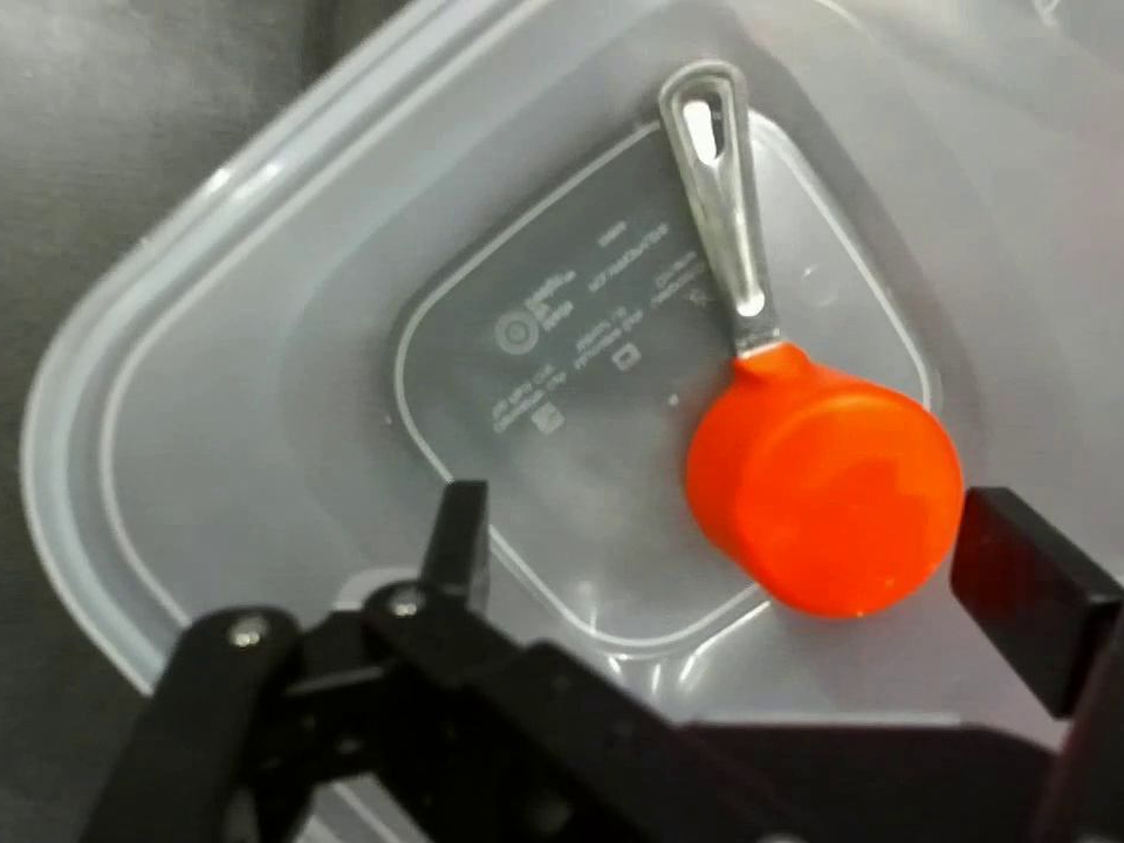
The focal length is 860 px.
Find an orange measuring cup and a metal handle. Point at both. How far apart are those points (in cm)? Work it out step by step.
Orange measuring cup: at (837, 502), depth ≈ 18.0 cm
Metal handle: at (725, 211), depth ≈ 19.8 cm
Difference in the image plane ≈ 6.9 cm
Depth difference = 19.8 − 18.0 = 1.8 cm
Distance = √(difference in the image plane² + depth difference²) = √(6.9² + 1.8²) = 7.1 cm
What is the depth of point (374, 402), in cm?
20.4
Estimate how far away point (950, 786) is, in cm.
8.5
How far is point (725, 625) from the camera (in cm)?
22.8
